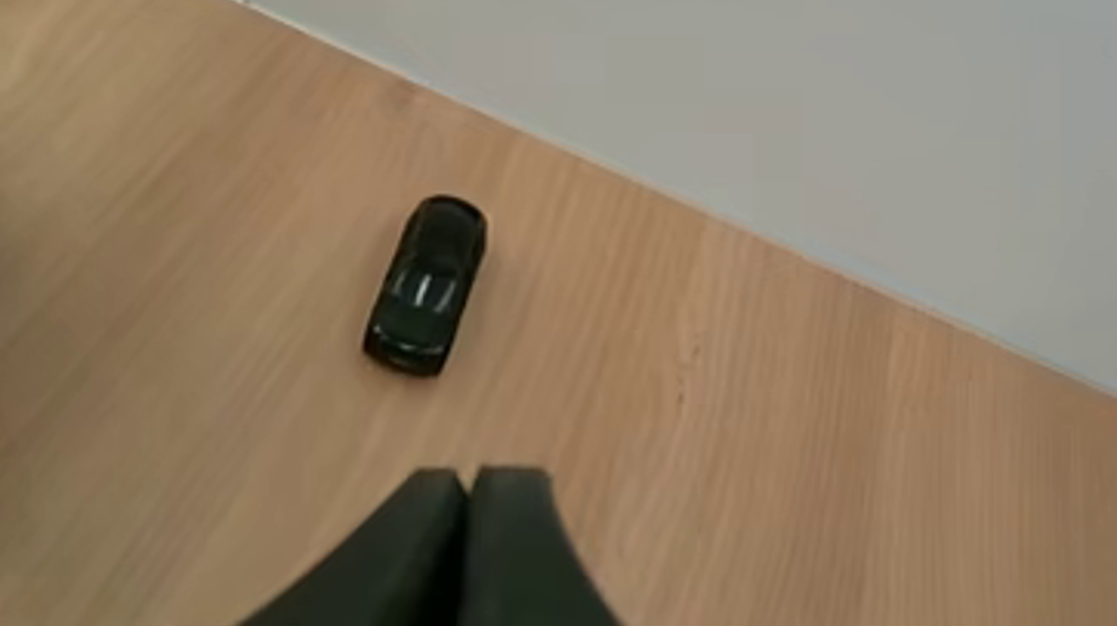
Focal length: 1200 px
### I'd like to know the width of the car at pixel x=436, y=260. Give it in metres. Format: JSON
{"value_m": 0.025}

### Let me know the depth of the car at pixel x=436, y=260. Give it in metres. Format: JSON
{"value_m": 0.386}

